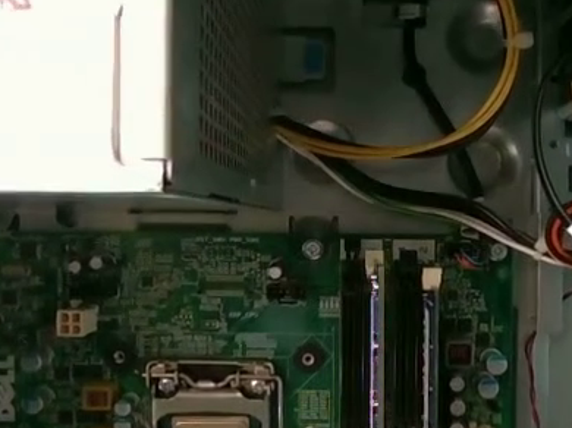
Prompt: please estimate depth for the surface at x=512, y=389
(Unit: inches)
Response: 8.6 in

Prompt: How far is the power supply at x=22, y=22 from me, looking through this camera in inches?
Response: 3.6 in

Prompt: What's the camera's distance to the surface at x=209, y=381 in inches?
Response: 9.0 in

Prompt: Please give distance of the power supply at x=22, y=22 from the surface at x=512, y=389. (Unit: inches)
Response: 8.1 in

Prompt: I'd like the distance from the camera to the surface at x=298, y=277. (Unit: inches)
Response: 9.0 in

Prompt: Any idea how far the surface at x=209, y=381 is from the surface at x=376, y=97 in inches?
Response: 5.2 in

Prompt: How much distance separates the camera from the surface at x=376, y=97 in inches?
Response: 9.3 in

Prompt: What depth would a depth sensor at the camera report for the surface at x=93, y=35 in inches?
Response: 3.5 in

